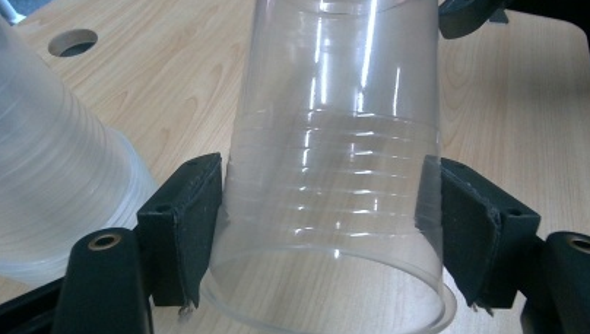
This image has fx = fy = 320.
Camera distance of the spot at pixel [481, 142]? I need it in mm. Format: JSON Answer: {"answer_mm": 266}
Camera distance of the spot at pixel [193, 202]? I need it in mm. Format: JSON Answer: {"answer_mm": 77}
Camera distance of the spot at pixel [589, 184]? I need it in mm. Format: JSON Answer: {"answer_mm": 244}
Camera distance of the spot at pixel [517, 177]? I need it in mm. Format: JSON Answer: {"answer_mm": 247}
